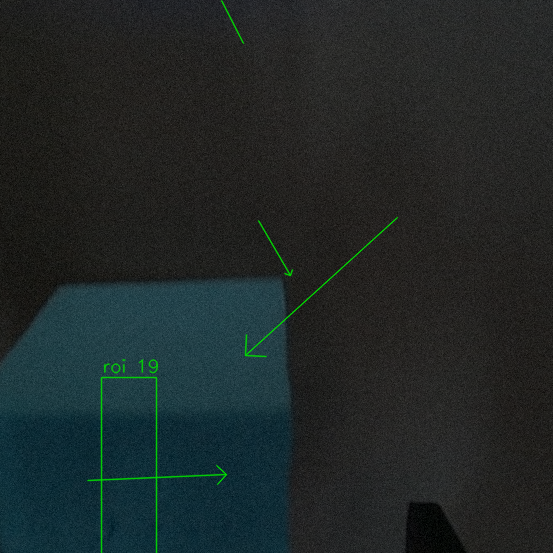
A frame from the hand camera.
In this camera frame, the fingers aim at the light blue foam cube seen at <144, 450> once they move up.
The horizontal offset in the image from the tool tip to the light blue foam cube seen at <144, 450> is 1 cm to the left.
